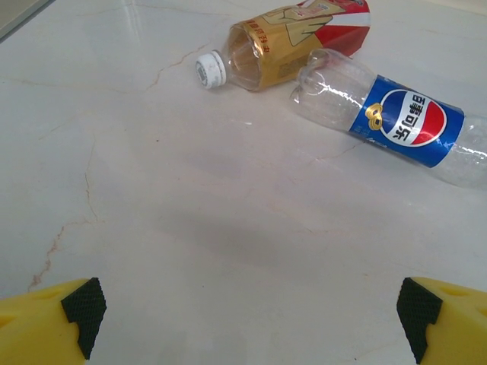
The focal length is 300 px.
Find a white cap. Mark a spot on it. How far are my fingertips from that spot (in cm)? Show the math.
Where the fingertips would meet: at (248, 293), depth ≈ 9.4 cm
White cap: at (210, 66), depth ≈ 26.4 cm
Ahead = object depth - fingertip depth = 26.4 - 9.4 = 17.0 cm
Right of the fingertips ≈ -3.1 cm
Down from the fingertips ≈ -13.7 cm
Total distance = √(ahead² + right² + down²) = √(17.0² + (-3.1)² + (-13.7)²) = 22.1 cm
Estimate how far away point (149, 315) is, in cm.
20.1
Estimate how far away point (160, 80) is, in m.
0.313
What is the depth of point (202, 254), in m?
0.224
